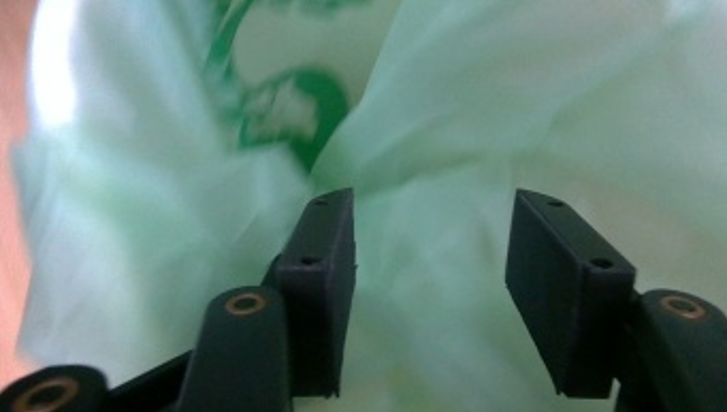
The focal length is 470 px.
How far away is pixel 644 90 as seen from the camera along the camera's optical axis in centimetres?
22.9

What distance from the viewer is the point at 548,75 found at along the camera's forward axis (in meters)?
0.226

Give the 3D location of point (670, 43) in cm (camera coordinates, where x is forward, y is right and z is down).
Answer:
(22.9, 15.8, -8.4)

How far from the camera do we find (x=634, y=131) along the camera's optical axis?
228 millimetres

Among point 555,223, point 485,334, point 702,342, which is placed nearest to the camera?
point 702,342

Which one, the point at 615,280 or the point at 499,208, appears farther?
the point at 499,208

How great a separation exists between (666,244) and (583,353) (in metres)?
0.192

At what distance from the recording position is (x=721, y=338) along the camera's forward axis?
60 millimetres

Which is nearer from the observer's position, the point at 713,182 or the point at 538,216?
the point at 538,216

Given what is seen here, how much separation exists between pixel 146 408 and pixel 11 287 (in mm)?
211

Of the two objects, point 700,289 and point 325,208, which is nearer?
point 325,208

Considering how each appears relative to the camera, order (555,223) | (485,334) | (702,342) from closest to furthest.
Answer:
(702,342)
(555,223)
(485,334)

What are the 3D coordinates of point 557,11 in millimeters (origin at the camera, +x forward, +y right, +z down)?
(228, 98, -98)

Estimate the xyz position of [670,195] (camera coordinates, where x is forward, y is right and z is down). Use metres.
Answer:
(0.227, 0.157, -0.006)

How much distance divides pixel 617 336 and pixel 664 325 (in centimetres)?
1.1

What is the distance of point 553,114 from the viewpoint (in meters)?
0.227

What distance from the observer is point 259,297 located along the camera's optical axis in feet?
0.233

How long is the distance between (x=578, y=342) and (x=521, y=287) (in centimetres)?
2.6

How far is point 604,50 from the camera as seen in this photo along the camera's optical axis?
22.9 cm

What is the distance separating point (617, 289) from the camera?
0.070 metres

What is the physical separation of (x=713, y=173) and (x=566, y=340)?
0.214m

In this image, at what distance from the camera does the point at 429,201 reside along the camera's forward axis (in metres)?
0.223
